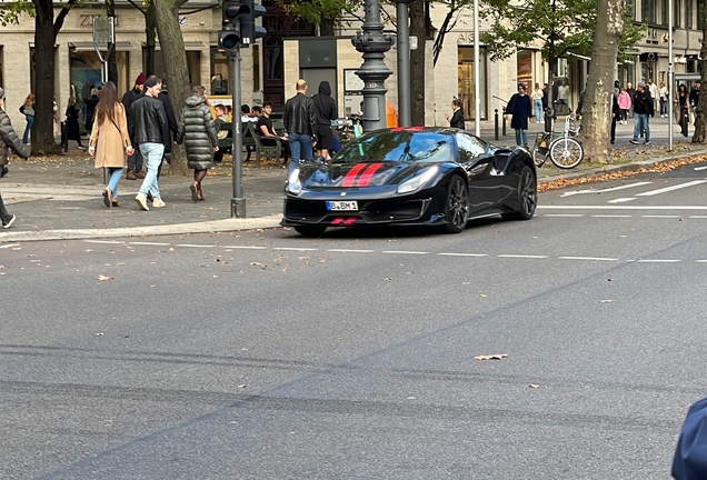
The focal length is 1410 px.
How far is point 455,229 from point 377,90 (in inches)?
250

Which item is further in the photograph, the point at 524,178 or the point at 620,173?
the point at 620,173

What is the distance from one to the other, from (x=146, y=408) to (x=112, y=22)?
19740 mm

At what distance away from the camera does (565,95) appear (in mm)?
64688

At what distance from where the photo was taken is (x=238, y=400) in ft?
23.3

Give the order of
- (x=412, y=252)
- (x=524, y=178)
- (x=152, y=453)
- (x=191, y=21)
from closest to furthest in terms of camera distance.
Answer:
(x=152, y=453) < (x=412, y=252) < (x=524, y=178) < (x=191, y=21)

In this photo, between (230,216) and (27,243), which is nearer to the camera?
(27,243)

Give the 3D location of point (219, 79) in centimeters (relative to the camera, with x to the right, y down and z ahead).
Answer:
(-511, -613, 5384)

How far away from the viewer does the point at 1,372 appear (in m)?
7.98

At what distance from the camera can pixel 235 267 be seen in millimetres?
13367

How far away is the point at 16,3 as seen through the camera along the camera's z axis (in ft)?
131

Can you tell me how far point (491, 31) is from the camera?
55156 mm

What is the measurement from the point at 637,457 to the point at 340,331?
3.75m

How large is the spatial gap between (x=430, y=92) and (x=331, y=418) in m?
37.5

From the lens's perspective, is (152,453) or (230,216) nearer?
(152,453)

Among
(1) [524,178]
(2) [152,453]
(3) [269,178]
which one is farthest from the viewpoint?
(3) [269,178]

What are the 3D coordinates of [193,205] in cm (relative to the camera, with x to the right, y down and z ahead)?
(-236, -52, 2089)

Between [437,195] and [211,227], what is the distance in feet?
10.7

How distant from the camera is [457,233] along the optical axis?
16.4 metres

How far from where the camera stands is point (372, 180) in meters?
15.9

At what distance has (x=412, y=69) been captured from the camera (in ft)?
120

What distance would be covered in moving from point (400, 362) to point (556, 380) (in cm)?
103

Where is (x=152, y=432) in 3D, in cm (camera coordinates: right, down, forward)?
(-90, 87, 636)
